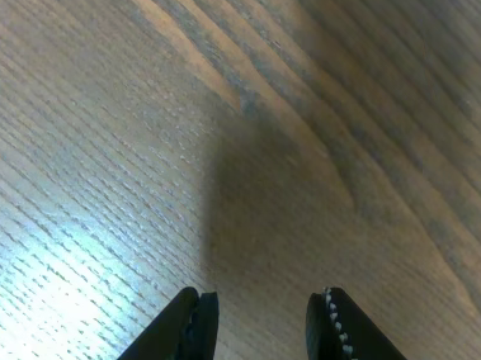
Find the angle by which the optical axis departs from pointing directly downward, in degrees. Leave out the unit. 6
